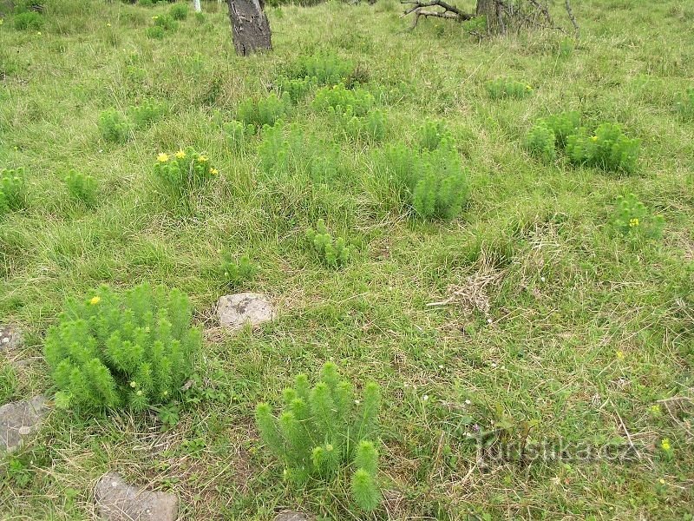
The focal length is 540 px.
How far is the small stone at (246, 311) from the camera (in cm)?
328.5
